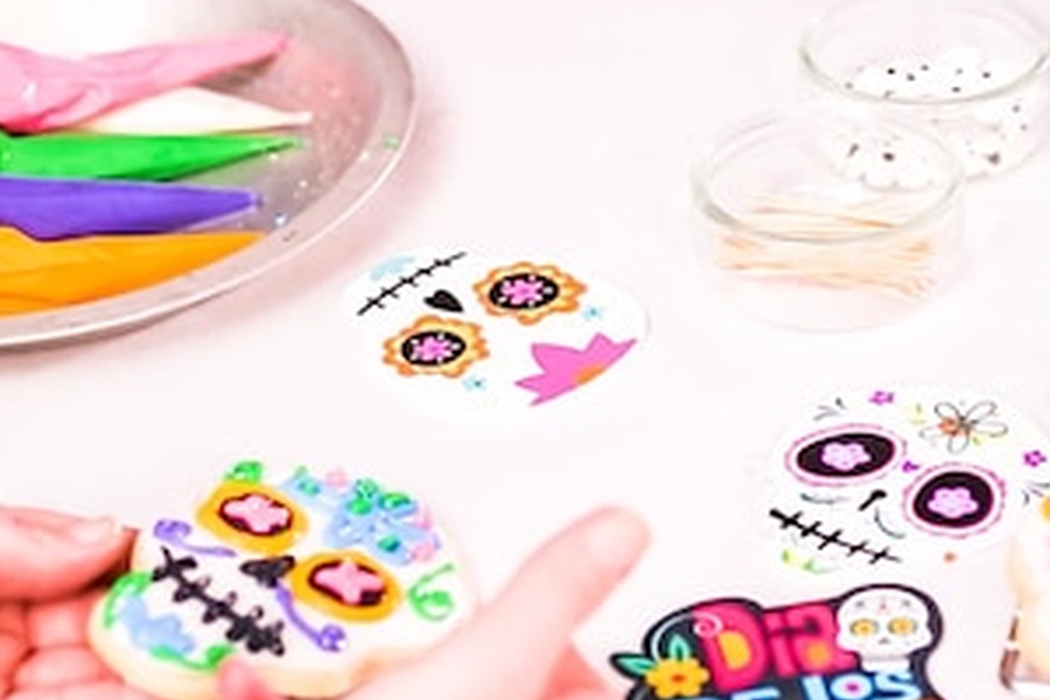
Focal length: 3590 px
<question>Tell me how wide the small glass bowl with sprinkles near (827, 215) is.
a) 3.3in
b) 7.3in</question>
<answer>a) 3.3in</answer>
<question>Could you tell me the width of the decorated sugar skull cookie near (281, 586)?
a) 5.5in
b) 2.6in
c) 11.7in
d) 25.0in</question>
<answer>b) 2.6in</answer>
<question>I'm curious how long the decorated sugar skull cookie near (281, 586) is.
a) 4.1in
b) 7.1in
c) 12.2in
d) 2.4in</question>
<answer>a) 4.1in</answer>
